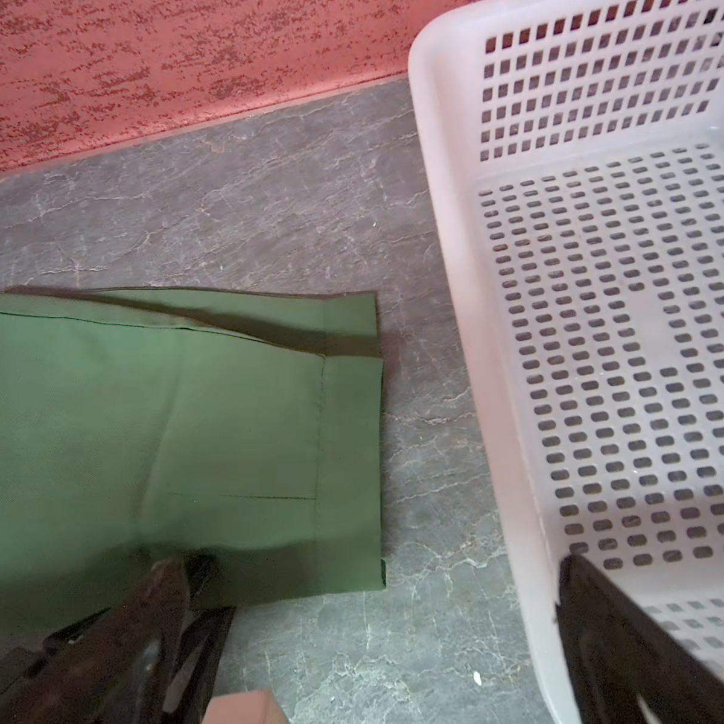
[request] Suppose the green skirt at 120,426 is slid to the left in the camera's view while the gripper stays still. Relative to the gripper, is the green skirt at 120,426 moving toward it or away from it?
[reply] away from it
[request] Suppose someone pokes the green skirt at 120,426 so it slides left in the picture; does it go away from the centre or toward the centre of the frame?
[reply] away from the centre
